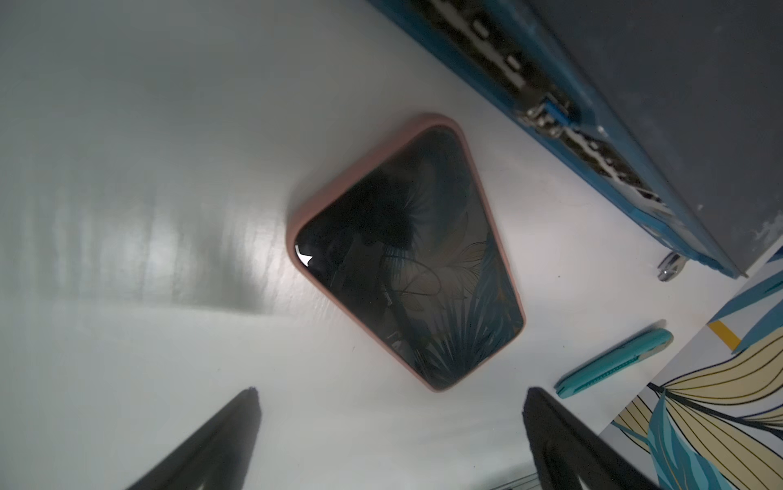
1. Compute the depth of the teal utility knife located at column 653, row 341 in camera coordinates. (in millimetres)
284
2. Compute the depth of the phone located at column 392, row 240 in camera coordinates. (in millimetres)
107
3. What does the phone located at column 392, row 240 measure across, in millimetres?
73
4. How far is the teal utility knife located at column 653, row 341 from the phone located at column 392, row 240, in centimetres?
33.9
